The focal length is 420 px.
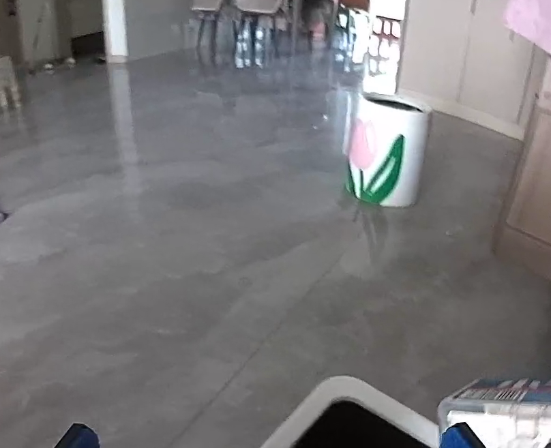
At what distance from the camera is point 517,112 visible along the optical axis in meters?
2.011

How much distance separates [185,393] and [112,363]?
6.13 inches

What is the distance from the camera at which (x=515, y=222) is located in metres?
1.017

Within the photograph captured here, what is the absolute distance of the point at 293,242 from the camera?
1.046 m

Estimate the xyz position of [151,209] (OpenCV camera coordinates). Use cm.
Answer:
(-34.8, -4.9, 115.9)

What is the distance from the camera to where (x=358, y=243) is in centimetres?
106.1

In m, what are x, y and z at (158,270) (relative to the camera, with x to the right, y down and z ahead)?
(-0.265, 0.100, 0.925)

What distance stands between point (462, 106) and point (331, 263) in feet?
5.646

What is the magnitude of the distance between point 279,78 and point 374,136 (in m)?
1.807

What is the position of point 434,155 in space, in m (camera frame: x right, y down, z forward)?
(0.662, -0.314, 1.683)

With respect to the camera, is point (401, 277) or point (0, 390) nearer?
point (0, 390)

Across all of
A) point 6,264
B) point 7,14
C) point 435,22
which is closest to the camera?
point 6,264

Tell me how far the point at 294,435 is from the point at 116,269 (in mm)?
731

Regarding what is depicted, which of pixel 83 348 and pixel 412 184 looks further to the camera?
pixel 412 184

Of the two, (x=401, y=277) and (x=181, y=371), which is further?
(x=401, y=277)

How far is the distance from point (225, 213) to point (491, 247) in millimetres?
764

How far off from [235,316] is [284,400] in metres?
0.220

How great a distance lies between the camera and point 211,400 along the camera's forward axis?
636mm

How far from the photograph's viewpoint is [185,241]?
103.3 centimetres

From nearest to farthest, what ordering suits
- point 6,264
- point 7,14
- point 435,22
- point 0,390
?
point 0,390
point 6,264
point 435,22
point 7,14

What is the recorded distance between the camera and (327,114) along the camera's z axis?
6.794 ft

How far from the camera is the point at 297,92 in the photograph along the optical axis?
2.421m

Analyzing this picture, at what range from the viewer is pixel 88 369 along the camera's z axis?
26.33 inches
